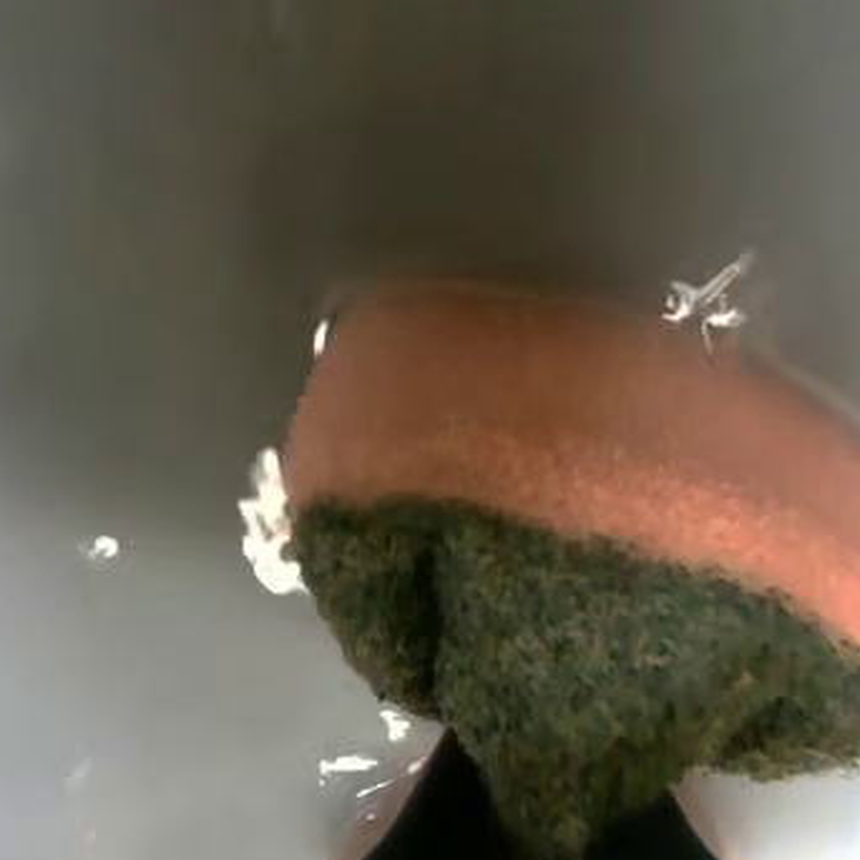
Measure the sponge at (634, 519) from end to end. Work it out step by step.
Physical span ≈ 4.9 cm
Endpoints: (333, 628), (859, 439)
Span in the image = √((859 − 333)² + (628 − 439)²) = 559 px
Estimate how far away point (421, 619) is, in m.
0.069
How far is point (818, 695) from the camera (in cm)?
7.0
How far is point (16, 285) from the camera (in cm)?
6.9
